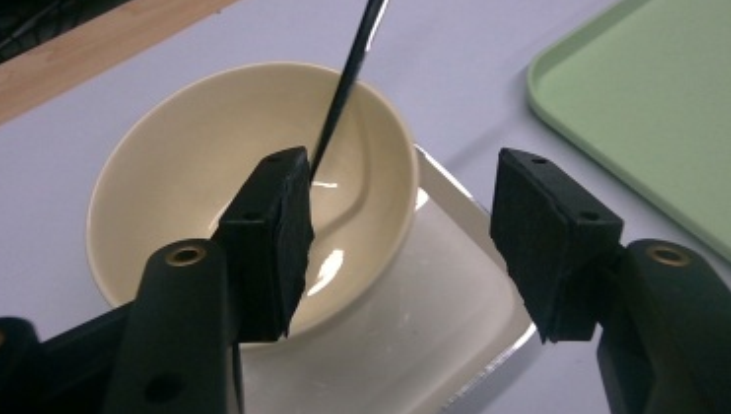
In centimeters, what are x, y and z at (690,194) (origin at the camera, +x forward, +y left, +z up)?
(20.8, -16.3, 0.6)

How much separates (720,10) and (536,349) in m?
0.261

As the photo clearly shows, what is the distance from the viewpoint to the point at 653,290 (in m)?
0.063

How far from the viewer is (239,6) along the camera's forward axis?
32.1 cm

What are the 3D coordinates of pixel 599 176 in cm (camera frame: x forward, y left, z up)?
(22.0, -12.3, 1.6)

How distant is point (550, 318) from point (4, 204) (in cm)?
29.6

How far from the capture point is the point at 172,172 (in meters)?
0.191

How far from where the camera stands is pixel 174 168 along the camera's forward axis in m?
0.191

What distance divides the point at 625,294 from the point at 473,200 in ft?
0.431

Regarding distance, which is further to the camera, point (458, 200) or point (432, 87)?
point (432, 87)

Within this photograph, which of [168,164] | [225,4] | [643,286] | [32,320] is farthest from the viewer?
[225,4]

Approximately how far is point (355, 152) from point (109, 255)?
0.345 feet

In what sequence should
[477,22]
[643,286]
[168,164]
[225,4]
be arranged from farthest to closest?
[225,4] > [477,22] > [168,164] > [643,286]

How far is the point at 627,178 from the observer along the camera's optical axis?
20.9 centimetres

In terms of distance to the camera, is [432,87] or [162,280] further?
[432,87]

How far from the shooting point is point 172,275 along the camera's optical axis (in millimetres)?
70

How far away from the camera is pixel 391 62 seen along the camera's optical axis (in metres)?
0.276

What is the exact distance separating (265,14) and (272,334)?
0.948ft

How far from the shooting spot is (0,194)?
0.830 ft

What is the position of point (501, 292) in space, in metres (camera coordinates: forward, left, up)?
(0.194, -0.062, -0.039)

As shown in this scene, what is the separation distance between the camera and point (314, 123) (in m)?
0.198

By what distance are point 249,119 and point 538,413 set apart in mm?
177

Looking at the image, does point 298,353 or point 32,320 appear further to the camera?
point 32,320
